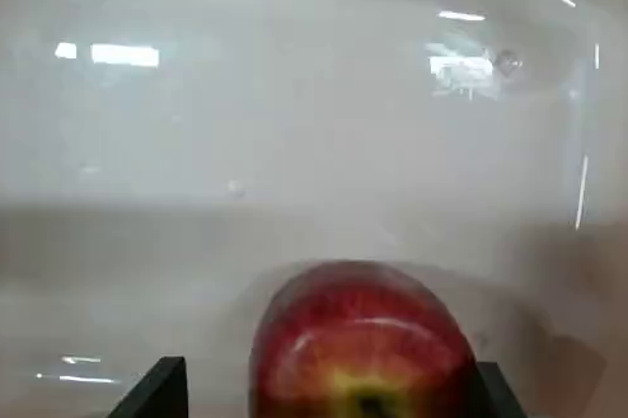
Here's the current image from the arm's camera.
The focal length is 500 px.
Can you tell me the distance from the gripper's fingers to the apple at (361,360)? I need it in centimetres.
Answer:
approx. 2.5 centimetres
